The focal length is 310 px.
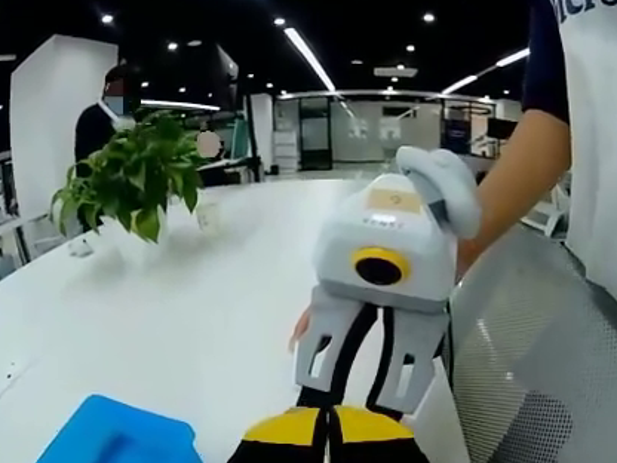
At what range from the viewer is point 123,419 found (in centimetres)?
20.6

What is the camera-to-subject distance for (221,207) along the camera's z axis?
1.255 metres

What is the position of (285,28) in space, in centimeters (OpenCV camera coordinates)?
(-33.1, -267.7, 350.1)

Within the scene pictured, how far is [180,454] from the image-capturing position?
201 millimetres

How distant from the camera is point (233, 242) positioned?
0.788m

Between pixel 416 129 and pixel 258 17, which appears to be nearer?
pixel 258 17

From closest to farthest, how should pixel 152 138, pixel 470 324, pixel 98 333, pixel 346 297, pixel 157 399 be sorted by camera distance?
pixel 346 297 < pixel 157 399 < pixel 470 324 < pixel 98 333 < pixel 152 138

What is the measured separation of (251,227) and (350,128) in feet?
17.948

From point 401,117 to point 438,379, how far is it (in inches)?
243.38

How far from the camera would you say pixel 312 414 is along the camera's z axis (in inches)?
3.81

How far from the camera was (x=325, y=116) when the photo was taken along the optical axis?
5907 mm

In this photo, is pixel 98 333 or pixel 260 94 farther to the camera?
pixel 260 94

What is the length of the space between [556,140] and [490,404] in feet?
0.889

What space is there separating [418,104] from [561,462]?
21.121 ft

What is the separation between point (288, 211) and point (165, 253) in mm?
469

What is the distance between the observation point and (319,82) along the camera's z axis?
5641mm

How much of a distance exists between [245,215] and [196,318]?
2.142 ft

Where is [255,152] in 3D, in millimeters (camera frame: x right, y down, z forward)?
(-333, -506, 1928)

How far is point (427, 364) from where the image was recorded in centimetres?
15.5

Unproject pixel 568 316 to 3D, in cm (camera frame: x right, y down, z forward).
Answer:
(23.3, 6.9, 20.2)

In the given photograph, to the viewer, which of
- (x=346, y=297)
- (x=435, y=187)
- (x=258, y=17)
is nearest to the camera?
(x=435, y=187)

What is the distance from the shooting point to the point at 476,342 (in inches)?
11.85
